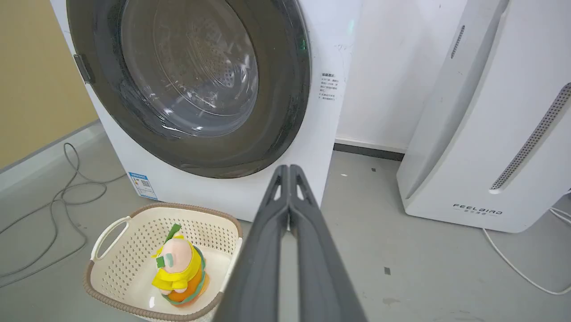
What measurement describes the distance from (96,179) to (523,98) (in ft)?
4.369

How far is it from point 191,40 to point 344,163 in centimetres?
75.9

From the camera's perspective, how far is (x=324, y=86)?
381mm

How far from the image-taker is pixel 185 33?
42.3 cm

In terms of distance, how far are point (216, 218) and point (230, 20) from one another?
1.461 feet

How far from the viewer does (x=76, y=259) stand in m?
0.585

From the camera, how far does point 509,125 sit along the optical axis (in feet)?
1.550

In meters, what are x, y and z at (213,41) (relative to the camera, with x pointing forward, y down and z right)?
(0.421, -0.225, -0.135)

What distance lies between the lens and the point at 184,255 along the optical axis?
1.522 ft

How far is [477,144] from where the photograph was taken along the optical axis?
0.521 meters

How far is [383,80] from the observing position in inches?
32.07

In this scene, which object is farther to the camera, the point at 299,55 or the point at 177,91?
the point at 177,91

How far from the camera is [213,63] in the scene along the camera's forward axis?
45.2cm

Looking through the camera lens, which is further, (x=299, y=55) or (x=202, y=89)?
(x=202, y=89)

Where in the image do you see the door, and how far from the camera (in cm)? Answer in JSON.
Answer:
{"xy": [285, 90], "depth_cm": 36.4}

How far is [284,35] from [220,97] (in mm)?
230

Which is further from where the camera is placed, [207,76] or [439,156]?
[439,156]

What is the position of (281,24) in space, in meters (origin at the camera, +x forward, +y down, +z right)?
(0.309, -0.191, -0.004)
